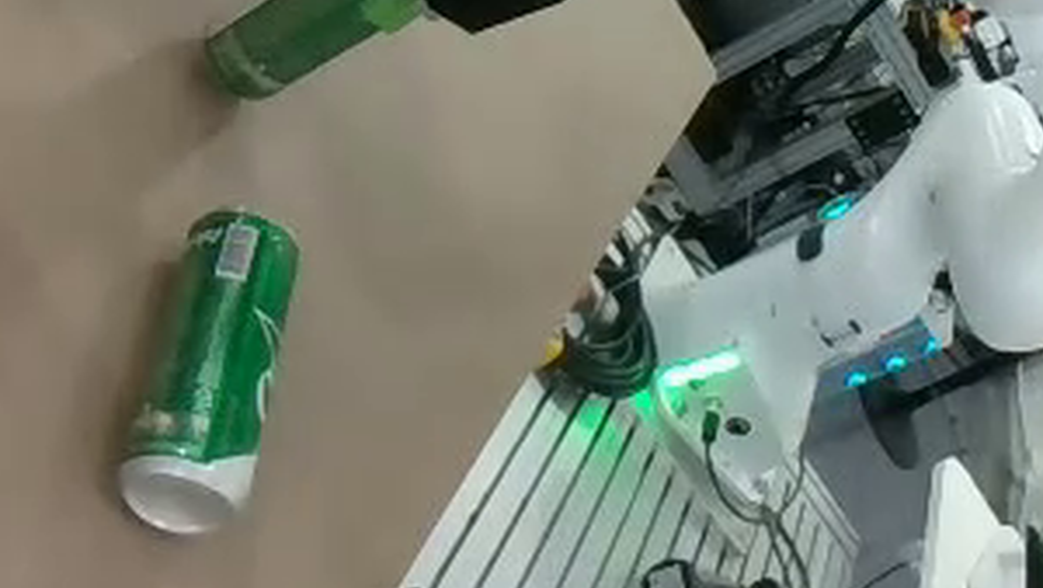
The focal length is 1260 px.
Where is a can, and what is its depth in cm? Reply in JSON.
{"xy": [199, 426], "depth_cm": 49.7}
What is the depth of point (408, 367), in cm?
73.7
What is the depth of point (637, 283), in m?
1.184
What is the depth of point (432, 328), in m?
0.774
